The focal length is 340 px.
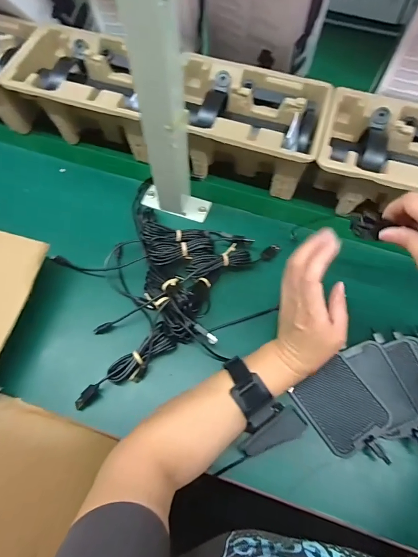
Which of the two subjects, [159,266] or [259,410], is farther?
[159,266]

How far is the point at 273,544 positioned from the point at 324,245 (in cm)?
27.1

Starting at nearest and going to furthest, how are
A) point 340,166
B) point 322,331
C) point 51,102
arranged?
point 322,331
point 340,166
point 51,102

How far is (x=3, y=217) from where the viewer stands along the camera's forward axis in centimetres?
82.9

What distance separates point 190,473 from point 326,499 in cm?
28.0

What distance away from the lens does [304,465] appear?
20.71 inches

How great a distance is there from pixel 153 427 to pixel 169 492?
0.209ft

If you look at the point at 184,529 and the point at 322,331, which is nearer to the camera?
the point at 322,331

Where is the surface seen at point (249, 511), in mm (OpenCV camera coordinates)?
(62, 357, 527)

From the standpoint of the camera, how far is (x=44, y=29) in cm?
52.6

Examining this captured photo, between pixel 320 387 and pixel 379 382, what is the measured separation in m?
0.067

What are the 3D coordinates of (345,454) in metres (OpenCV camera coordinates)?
(0.154, 0.199, 0.389)

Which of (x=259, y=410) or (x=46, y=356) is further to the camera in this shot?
(x=46, y=356)

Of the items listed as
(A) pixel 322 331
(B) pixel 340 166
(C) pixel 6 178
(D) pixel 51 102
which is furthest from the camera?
(C) pixel 6 178

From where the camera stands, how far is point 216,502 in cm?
53.1

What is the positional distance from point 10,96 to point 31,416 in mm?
454

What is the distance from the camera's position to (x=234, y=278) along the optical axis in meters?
0.476

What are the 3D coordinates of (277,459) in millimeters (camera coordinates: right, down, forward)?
(106, 282, 536)

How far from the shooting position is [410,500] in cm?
45.1

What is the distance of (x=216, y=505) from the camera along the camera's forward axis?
529 millimetres

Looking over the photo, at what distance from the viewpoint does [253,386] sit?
358 mm

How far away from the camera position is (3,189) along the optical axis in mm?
798

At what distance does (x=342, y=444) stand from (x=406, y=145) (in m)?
0.402
